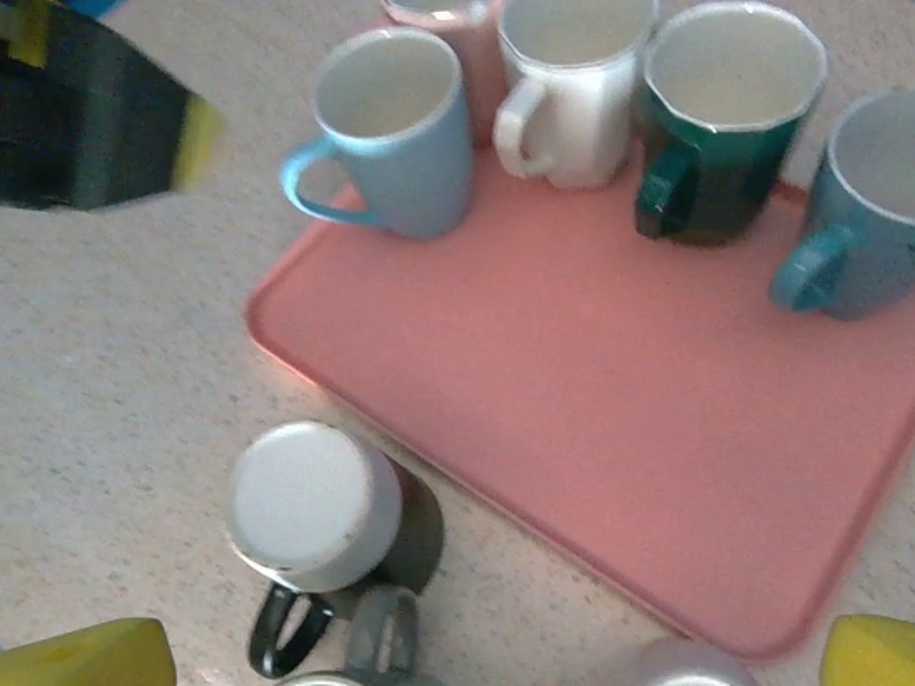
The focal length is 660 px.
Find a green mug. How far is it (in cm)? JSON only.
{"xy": [737, 70], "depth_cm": 33.2}
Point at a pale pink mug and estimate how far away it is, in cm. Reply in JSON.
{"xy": [488, 87], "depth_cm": 39.8}
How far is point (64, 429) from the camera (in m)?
0.422
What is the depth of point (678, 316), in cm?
38.9
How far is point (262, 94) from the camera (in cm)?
51.4
